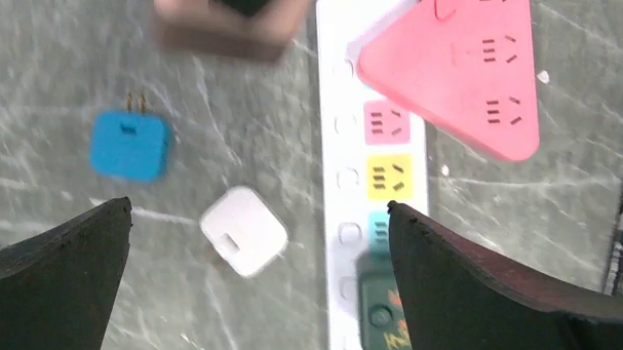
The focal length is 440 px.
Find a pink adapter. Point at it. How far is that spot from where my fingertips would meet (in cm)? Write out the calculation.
Where the fingertips would meet: at (257, 211), depth ≈ 14.9 cm
Pink adapter: at (448, 63), depth ≈ 30.3 cm
Forward = object depth - fingertip depth = 30.3 - 14.9 = 15.4 cm
Right of the fingertips ≈ 12.4 cm
Down from the fingertips ≈ -8.3 cm
Total distance = √(forward² + right² + down²) = √(15.4² + 12.4² + (-8.3)²) = 21.4 cm
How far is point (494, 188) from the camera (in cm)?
35.5
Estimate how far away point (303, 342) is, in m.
0.373
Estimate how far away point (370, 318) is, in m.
0.278
